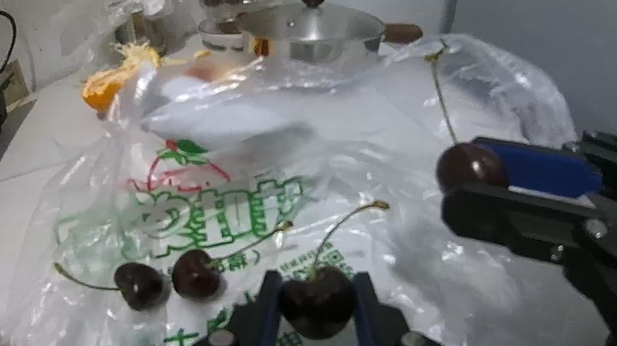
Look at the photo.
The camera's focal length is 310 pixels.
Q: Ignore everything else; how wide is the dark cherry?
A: 2.7 cm
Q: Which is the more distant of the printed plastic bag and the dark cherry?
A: The printed plastic bag
